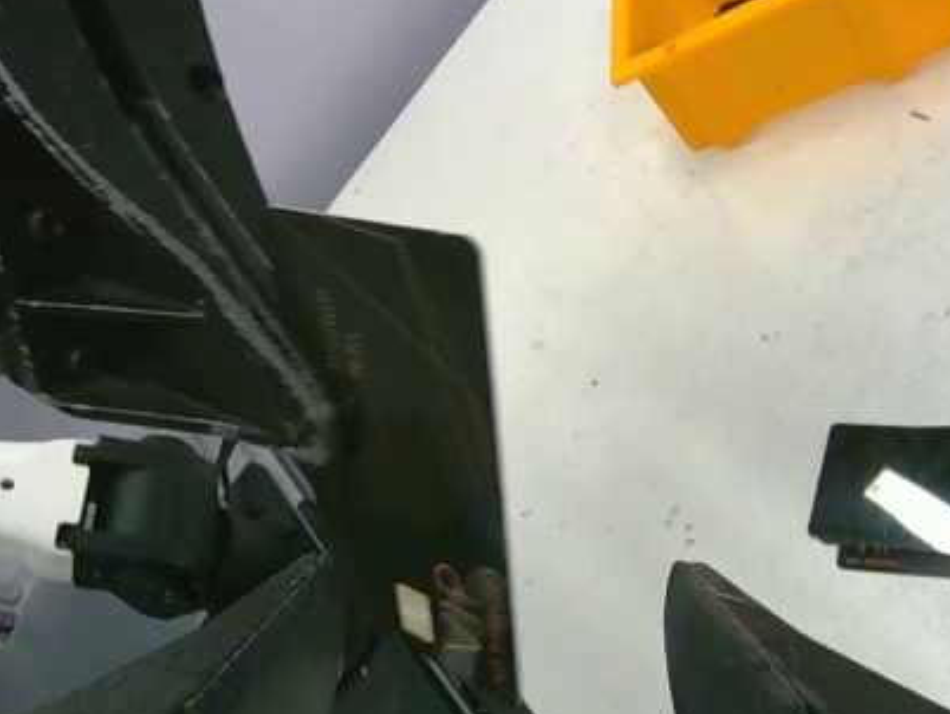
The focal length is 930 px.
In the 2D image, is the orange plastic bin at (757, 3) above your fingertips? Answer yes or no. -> yes
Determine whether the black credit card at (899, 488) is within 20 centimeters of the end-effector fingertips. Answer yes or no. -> no
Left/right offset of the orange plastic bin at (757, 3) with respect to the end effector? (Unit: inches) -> 4.6 inches right
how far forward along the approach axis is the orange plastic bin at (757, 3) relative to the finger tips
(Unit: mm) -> 372 millimeters
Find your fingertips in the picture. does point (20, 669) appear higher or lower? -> lower
